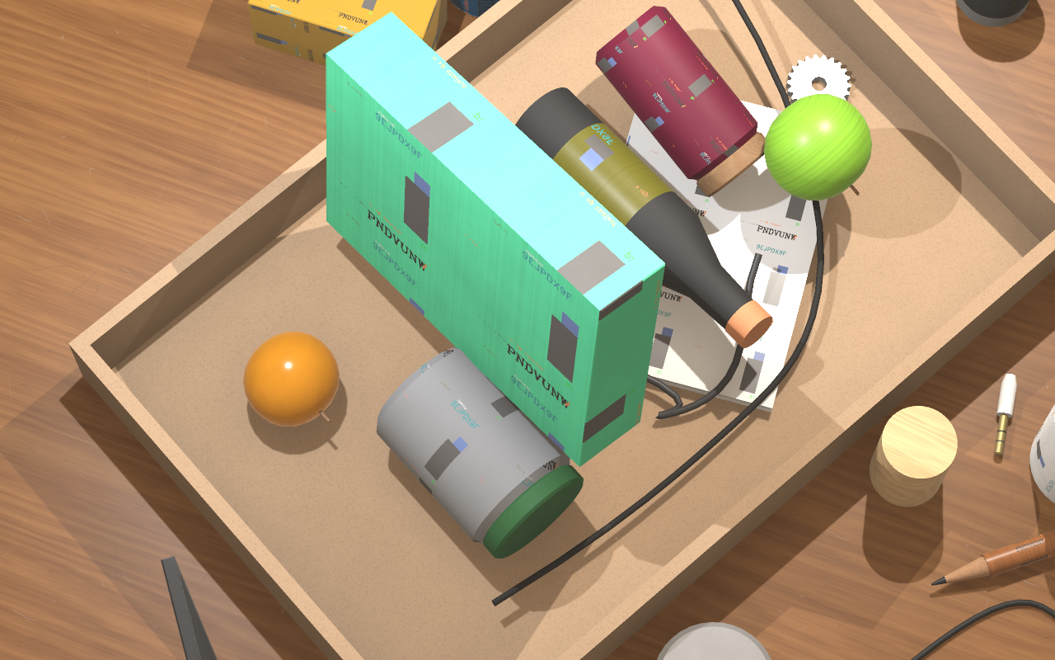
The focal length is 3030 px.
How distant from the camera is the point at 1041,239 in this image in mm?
2203

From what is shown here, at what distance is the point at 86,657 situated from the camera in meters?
2.11

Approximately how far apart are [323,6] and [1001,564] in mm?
625

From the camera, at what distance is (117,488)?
7.040 feet

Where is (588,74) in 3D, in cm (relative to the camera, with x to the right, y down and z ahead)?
(4.6, -18.9, 224.6)

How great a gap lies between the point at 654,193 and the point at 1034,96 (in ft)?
1.03

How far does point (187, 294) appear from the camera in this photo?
2.16 metres

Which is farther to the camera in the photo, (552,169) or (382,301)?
(382,301)

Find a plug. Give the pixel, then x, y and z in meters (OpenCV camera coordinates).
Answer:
(1005, 410), at (0.340, 0.057, 2.158)

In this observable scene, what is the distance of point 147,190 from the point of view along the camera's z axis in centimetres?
221.7

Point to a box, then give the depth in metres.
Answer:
[489,238], 1.964 metres

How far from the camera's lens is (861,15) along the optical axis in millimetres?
2194

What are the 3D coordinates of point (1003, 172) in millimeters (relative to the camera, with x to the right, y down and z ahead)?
(342, -113, 2177)

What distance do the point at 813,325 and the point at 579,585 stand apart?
0.842 feet

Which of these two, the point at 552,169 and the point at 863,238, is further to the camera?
the point at 863,238

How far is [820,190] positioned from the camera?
6.982 feet

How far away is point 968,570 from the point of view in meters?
2.12

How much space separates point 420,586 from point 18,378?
1.076 feet
